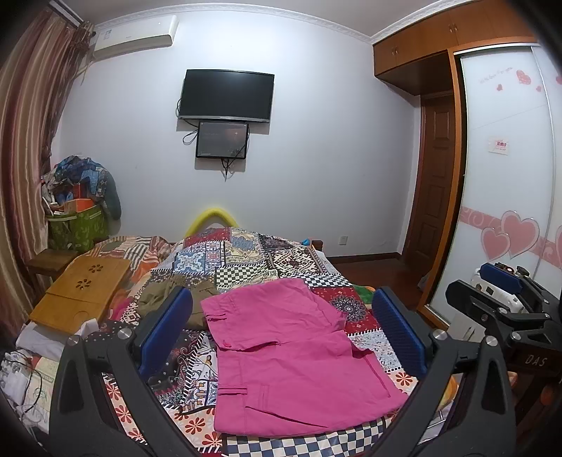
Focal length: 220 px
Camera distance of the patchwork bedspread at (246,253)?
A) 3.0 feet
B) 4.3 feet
A)
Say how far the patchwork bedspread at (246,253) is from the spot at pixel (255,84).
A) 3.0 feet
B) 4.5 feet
B)
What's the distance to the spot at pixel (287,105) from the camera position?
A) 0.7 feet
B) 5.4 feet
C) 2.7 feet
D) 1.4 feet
B)
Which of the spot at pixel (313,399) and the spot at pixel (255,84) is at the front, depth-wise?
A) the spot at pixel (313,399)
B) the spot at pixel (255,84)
A)
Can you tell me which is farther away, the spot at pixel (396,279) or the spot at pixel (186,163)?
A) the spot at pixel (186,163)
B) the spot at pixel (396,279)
B)
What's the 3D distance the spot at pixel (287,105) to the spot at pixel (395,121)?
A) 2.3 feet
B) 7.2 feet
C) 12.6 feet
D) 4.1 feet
D)
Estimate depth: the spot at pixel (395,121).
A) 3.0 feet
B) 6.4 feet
B)
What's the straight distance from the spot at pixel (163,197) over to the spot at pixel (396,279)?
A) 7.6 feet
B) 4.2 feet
A)
